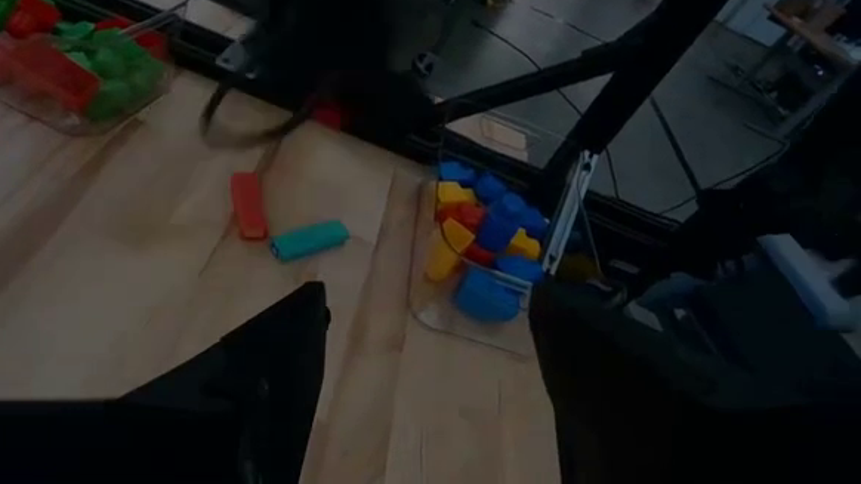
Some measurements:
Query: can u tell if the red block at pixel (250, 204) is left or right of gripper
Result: left
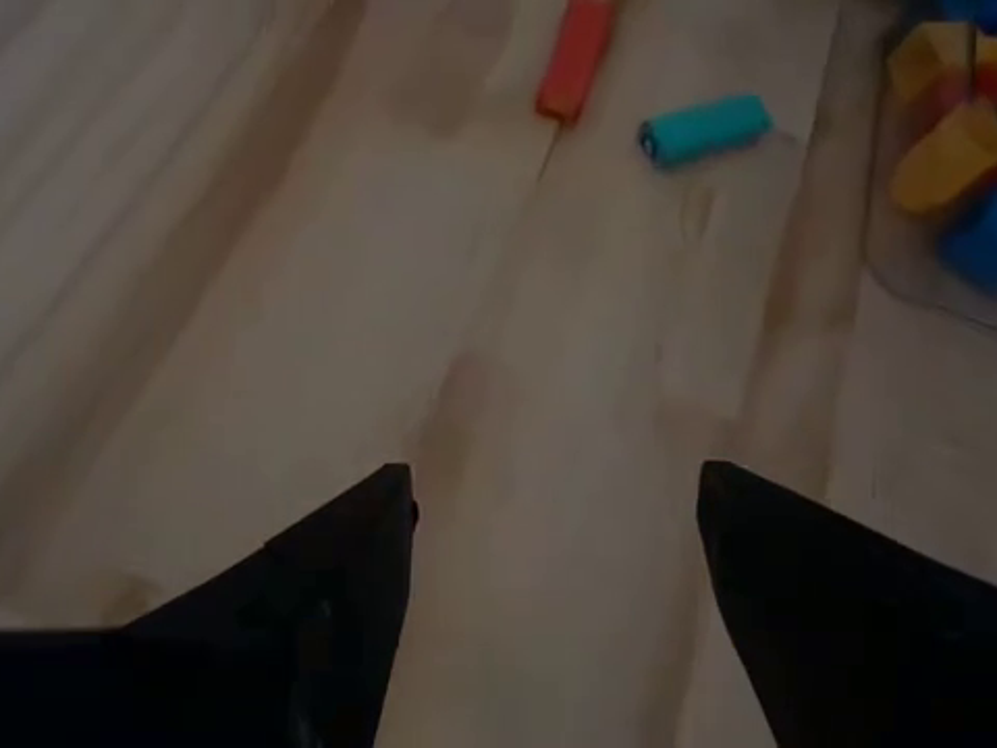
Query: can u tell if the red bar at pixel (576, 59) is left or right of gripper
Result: right
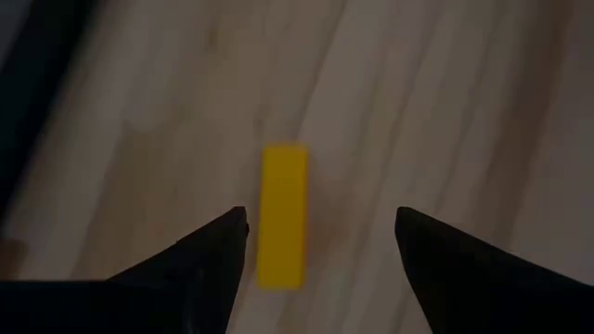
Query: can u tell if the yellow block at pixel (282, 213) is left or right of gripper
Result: left
